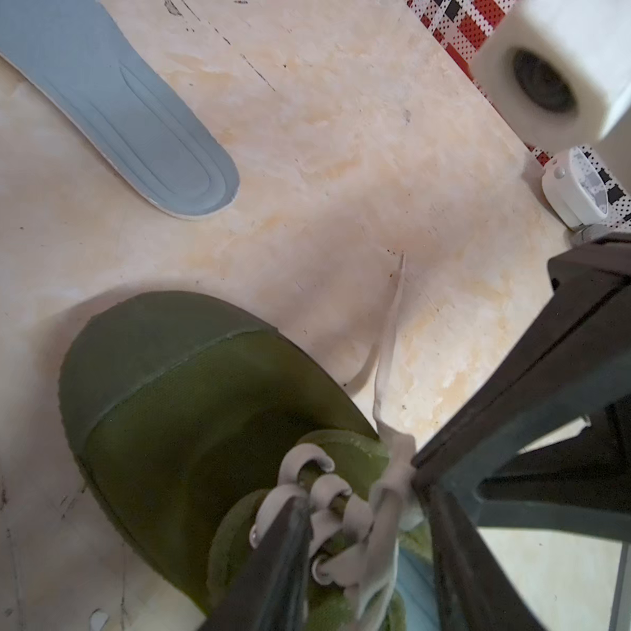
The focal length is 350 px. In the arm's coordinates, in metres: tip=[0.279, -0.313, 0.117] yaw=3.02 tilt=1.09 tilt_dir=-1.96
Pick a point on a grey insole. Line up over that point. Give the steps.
Grey insole: at (63, 42)
Spot straight below the gripper: (334, 518)
Offset right in the picture: about -0.172 m
Offset up in the picture: about 0.246 m
Picture right, in the arm's axes = (cos(yaw), sin(yaw)) = (cos(3.02), sin(3.02)) = (-0.993, 0.121)
Picture up, in the arm's axes = (-sin(yaw), cos(yaw)) = (-0.121, -0.993)
Move = offset right * picture right + offset up * picture up = -0.172 * (-0.993, 0.121) + 0.246 * (-0.121, -0.993) = (0.141, -0.265) m
New position = tip + move = (0.279, -0.313) + (0.141, -0.265) = (0.420, -0.578) m
Distance to move = sqrt(0.141^2 + (-0.265)^2) = 0.300 m
Lined up to begin with (within 0.02 m)? 0.300 >= 0.02, so no
